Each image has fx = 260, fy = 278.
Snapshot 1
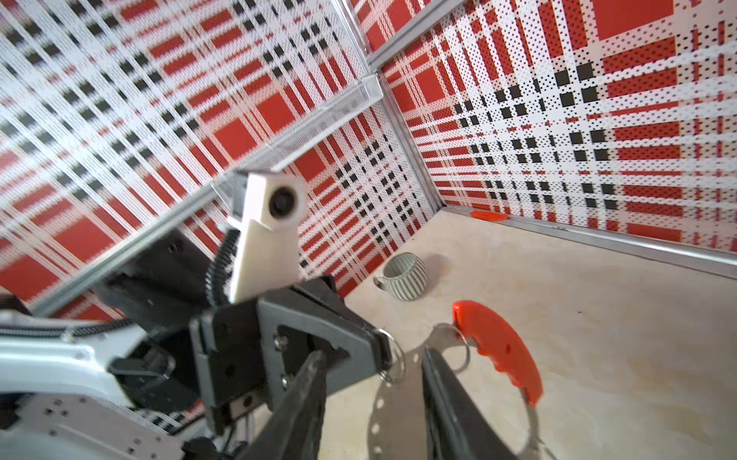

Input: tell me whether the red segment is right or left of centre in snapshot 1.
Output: Left.
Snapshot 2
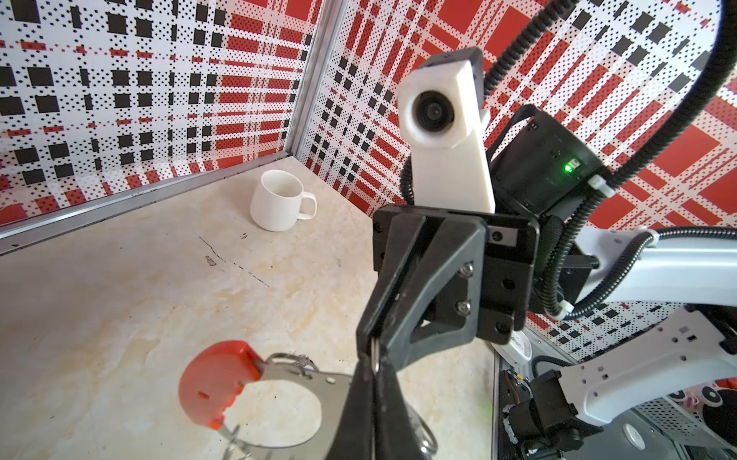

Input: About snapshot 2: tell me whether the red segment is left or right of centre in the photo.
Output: Right.
